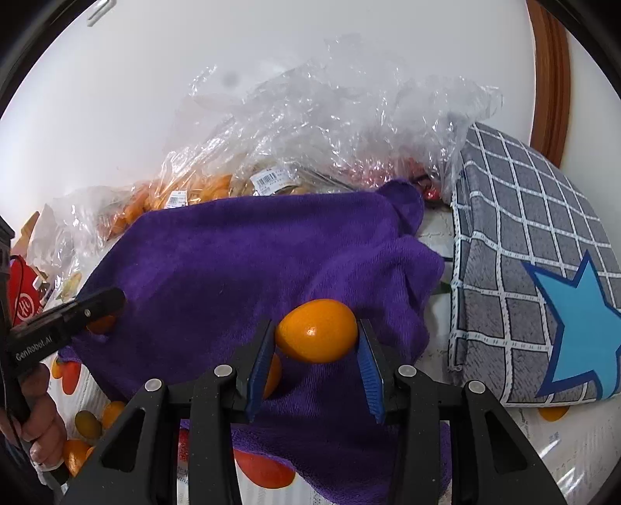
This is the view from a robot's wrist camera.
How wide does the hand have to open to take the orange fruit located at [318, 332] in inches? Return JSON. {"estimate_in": 1.5}
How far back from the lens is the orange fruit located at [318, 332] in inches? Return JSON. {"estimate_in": 4.0}
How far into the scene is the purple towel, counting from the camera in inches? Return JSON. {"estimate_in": 8.6}
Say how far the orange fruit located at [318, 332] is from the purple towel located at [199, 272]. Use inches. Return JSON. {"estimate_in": 6.6}
